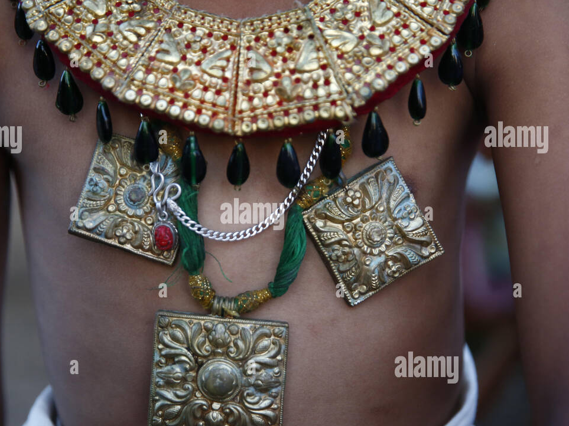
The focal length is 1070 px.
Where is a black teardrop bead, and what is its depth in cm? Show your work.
Pixel: (193, 161)
Edge pixels: (191, 133), (195, 184)
Span in the image = √((195 − 191)² + (184 − 133)²) = 51 px
Physical span ≈ 2.6 cm
Depth = focal length × physical span ÷ span in the image = 1070 × 2.6 ÷ 51 = 54.5 cm
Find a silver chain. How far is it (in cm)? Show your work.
Pixel: (268, 218)
Edge pixels: (198, 233), (324, 146)
Span in the image = √((324 − 198)² + (233 − 146)²) = 153 px
Physical span ≈ 7.9 cm
Depth = focal length × physical span ÷ span in the image = 1070 × 7.9 ÷ 153 = 55.2 cm
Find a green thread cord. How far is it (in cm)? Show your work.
Pixel: (199, 253)
Edge pixels: (178, 225), (302, 258)
Span in the image = √((302 − 178)² + (258 − 225)²) = 128 px
Physical span ≈ 6.6 cm
Depth = focal length × physical span ÷ span in the image = 1070 × 6.6 ÷ 128 = 55.2 cm
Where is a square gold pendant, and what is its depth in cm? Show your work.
Pixel: (370, 232)
Edge pixels: (349, 304), (392, 158)
Span in the image = √((392 − 349)² + (304 − 158)²) = 152 px
Physical span ≈ 7.9 cm
Depth = focal length × physical span ÷ span in the image = 1070 × 7.9 ÷ 152 = 55.6 cm
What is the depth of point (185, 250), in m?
0.548
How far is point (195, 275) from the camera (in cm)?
54.9
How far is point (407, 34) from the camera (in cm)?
53.7
